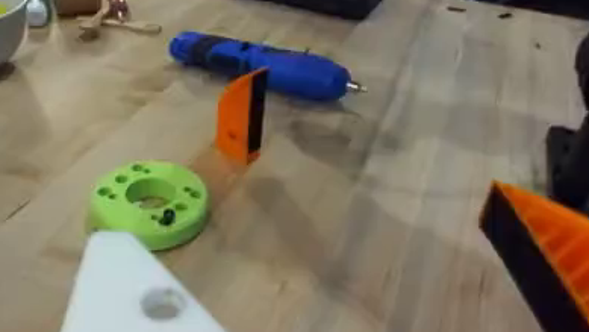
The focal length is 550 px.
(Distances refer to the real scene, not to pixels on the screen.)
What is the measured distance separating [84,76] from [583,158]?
1.590 ft

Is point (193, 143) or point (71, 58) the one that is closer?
point (193, 143)

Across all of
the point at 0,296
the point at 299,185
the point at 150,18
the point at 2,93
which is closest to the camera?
the point at 0,296

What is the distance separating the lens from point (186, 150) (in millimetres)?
494

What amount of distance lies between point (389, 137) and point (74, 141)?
0.985 ft

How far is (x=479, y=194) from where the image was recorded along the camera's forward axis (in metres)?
0.49

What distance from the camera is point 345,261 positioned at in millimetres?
405

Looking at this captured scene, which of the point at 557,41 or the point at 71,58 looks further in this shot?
the point at 557,41

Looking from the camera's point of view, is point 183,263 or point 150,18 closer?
point 183,263

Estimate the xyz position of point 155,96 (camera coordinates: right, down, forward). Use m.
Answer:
(-0.146, -0.073, 0.567)

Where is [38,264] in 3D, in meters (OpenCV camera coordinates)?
(-0.176, 0.068, 0.363)

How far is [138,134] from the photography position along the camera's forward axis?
508mm

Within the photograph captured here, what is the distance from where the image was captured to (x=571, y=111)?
64.2cm

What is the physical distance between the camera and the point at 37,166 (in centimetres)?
44.9

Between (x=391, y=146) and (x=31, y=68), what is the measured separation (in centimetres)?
39.8

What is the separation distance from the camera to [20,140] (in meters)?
0.48

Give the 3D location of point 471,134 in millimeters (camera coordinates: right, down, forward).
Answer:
(176, -32, 577)

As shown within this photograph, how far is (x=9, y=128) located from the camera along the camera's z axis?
1.609 ft

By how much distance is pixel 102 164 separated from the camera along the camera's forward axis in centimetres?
46.2

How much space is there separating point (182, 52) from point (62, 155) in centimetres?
20.3

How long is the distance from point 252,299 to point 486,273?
17.3 centimetres

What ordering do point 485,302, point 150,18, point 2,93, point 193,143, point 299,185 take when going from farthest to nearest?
point 150,18, point 2,93, point 193,143, point 299,185, point 485,302

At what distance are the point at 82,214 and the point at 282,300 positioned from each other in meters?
0.17
